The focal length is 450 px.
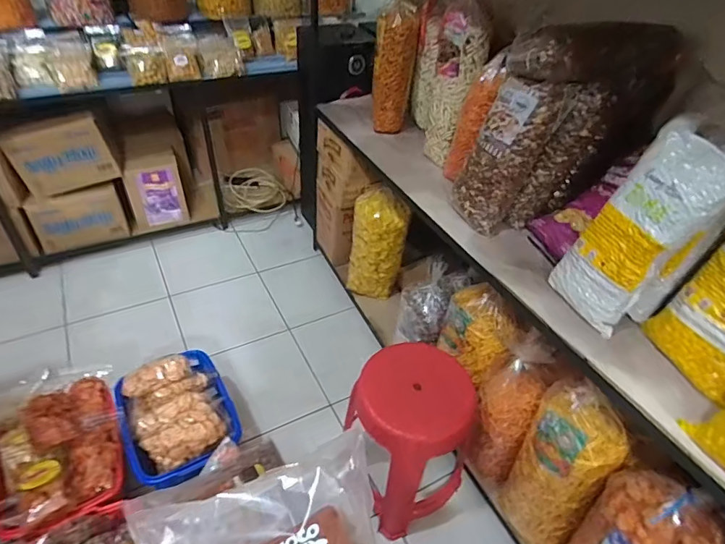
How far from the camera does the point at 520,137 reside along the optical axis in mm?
1138

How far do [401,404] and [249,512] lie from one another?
0.68 metres

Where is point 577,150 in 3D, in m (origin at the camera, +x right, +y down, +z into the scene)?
(0.565, -0.321, 1.190)

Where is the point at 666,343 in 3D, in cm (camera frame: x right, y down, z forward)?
(64.3, 15.1, 95.8)

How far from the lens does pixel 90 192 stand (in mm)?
2085

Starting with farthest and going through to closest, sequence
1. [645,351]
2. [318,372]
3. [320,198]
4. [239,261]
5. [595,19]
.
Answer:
[239,261]
[320,198]
[318,372]
[595,19]
[645,351]

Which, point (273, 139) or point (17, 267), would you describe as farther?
point (273, 139)

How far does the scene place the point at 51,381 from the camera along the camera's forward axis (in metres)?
1.37

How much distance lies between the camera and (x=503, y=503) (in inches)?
53.02

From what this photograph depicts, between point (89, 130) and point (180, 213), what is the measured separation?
57.6cm

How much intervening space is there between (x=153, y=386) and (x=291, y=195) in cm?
152.5

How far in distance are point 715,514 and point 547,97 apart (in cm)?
94.7

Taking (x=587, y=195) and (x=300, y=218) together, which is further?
(x=300, y=218)

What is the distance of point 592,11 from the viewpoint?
3.656 feet

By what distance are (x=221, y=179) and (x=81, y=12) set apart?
968 millimetres

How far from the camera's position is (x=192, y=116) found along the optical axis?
8.199ft

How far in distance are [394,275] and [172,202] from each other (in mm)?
1238

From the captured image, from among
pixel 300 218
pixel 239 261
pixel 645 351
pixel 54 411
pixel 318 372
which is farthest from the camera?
pixel 300 218

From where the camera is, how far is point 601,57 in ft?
3.76

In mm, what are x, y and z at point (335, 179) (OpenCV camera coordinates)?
(-116, -394, 1933)

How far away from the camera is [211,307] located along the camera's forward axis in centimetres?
221.6

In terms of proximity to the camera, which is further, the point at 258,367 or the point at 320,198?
the point at 320,198

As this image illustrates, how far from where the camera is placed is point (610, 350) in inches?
38.23
